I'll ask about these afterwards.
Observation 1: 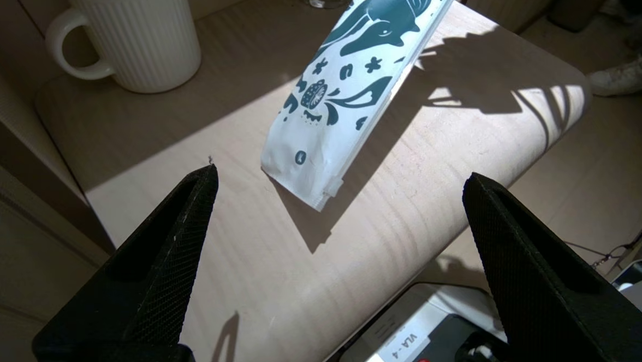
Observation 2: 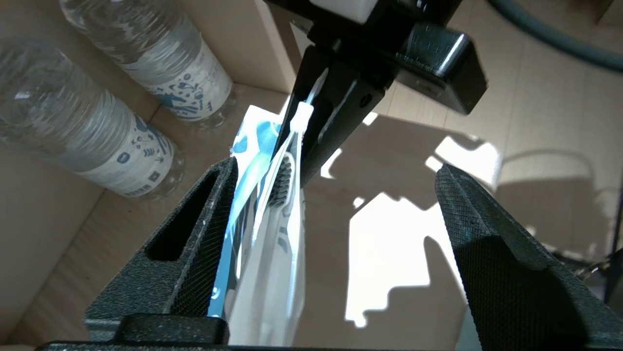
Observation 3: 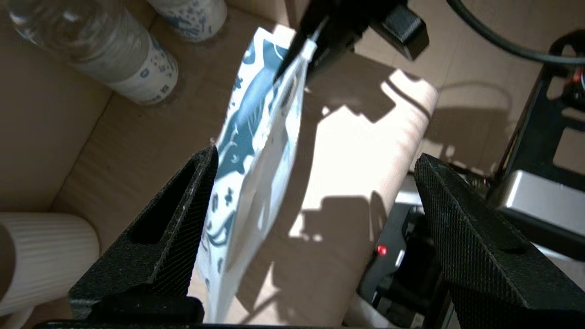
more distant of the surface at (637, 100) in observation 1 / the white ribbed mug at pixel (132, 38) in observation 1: The surface at (637, 100) in observation 1.
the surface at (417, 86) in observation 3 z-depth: 0.325 m.
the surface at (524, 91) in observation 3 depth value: 0.936 m.
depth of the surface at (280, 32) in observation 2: 0.254 m.
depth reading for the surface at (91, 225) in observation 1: 0.288 m.
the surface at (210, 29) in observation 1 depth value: 0.398 m.
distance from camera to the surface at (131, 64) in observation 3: 0.270 m.
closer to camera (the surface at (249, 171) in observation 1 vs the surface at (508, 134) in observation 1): The surface at (249, 171) in observation 1.
